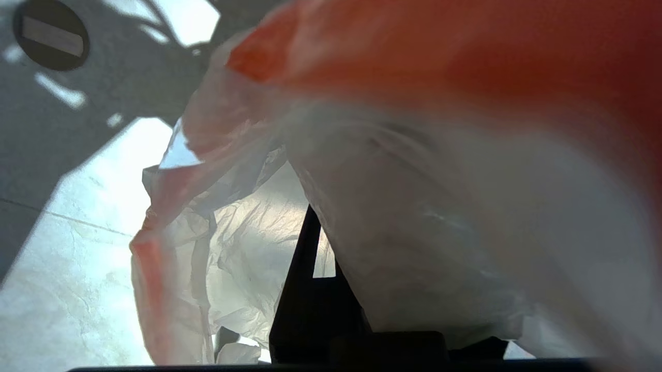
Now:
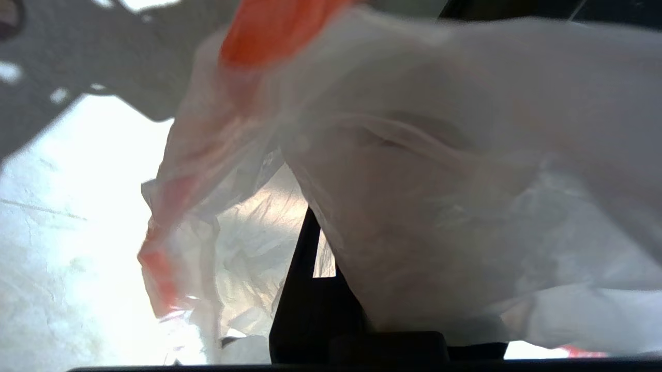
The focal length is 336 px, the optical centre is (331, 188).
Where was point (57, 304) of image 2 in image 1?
[91, 315]
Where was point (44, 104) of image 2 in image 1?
[98, 127]
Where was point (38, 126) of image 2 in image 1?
[91, 147]
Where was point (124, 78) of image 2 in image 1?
[171, 105]
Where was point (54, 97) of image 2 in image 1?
[109, 121]
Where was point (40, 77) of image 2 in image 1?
[97, 103]
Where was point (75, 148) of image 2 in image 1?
[121, 168]
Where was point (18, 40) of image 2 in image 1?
[83, 71]
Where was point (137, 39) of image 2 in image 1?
[185, 69]
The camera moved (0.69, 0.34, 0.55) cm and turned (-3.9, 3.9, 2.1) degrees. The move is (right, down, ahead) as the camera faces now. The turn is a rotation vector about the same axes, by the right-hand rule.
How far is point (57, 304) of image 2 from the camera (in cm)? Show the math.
Match in image 1: (91, 315)
Lens distortion: small
Corrected for the turn = (91, 315) rotated by (3.9, -3.9, -2.1) degrees = (66, 305)
Disparity in x = 66 − 57 = 9 px, too small to triangulate
Depth by eye ≈ 40.4 cm
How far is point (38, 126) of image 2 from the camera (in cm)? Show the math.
Match in image 1: (91, 147)
Lens distortion: small
Corrected for the turn = (91, 147) rotated by (3.9, -3.9, -2.1) degrees = (50, 131)
Disparity in x = 50 − 38 = 12 px
Pixels from centre = 50 − 331 = -281 px
Depth = (focal length × move right − pixels from centre × move ahead) ÷ disparity = (336 × 0.69 − (-281) × 0.55) ÷ 12 = (231.84 − (-154.55)) ÷ 12 = 386.39 ÷ 12 = 32.2 cm
